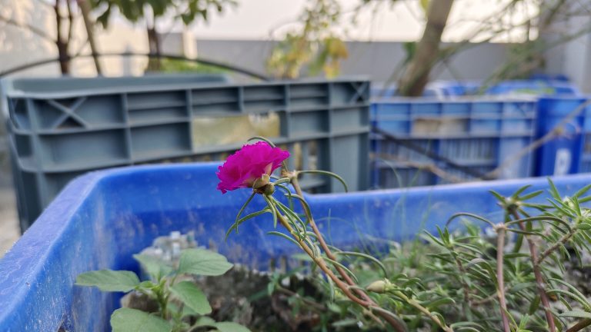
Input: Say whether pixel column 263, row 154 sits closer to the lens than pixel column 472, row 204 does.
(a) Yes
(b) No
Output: a
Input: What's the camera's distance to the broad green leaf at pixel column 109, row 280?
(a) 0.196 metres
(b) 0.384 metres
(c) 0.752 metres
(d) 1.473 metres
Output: b
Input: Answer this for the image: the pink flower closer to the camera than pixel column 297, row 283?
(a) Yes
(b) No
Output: a
